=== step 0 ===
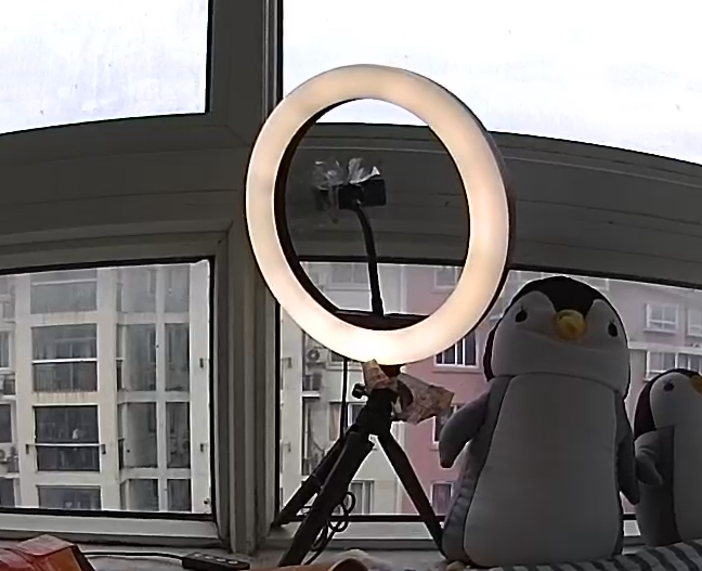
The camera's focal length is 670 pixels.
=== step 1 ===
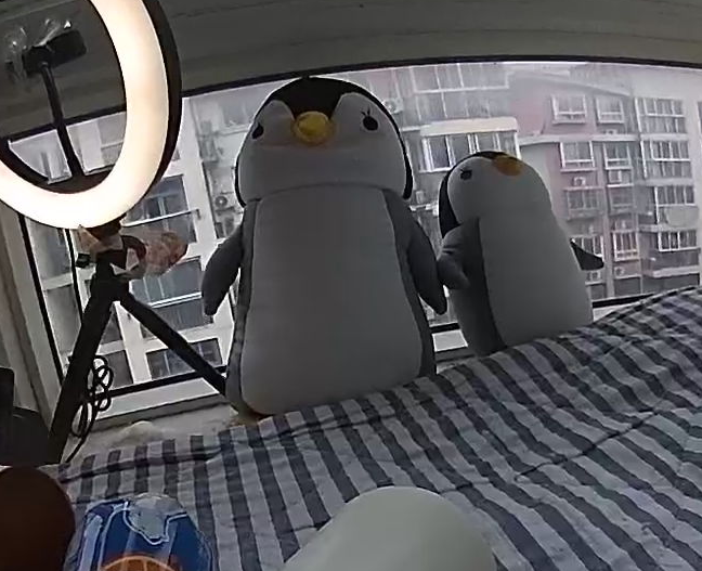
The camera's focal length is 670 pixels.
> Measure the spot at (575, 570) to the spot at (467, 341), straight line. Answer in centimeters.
33.2 centimetres
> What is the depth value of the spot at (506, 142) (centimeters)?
69.3 centimetres
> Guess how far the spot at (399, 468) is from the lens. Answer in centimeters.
39.5 centimetres
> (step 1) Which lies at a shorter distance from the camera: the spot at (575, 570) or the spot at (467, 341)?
The spot at (575, 570)
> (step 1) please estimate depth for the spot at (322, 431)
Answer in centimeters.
46.3 centimetres
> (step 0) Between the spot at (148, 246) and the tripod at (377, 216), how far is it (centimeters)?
23.5 centimetres
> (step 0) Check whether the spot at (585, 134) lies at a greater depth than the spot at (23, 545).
Yep
